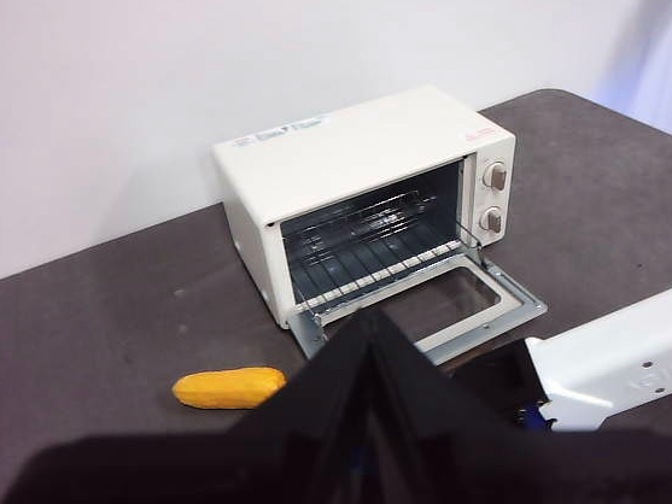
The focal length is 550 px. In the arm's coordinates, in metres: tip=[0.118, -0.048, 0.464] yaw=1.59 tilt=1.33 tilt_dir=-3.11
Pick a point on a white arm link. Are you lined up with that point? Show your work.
White arm link: at (649, 361)
Going straight down, the gripper lands: below the image
Offset right in the image: about 0.189 m
Offset up in the image: about 0.185 m
Image right, in the arm's axes = (cos(yaw), sin(yaw)) = (cos(1.59), sin(1.59)) = (-0.019, 1.000)
Image up, in the arm's axes = (-sin(yaw), cos(yaw)) = (-1.000, -0.019)
Move = offset right * image right + offset up * image up = 0.189 * (-0.019, 1.000) + 0.185 * (-1.000, -0.019) = (-0.189, 0.185) m
New position = tip + move = (0.118, -0.048) + (-0.189, 0.185) = (-0.071, 0.137) m
Distance to move = sqrt((-0.189)^2 + 0.185^2) = 0.264 m
Lined up (within 0.02 m)? 0.264 >= 0.02, so no
